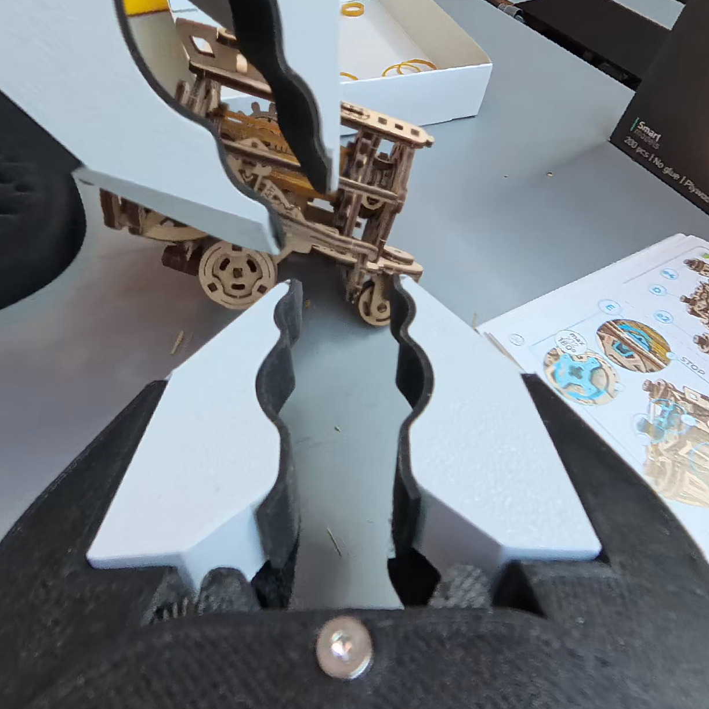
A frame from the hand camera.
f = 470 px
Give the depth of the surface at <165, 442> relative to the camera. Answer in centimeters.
About 8 cm.

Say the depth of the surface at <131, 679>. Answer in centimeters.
About 5 cm.

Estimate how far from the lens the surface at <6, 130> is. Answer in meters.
About 0.07 m.

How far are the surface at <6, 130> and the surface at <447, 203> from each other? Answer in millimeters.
About 213 mm.

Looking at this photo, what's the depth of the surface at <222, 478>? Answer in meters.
About 0.07 m.

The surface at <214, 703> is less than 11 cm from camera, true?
Yes.

